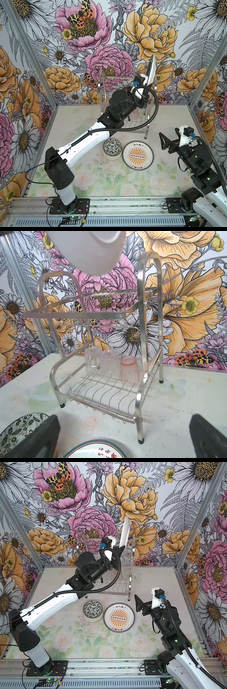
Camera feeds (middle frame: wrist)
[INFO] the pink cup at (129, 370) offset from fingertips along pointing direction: 29.4 centimeters.
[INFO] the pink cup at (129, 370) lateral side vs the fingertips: Right.
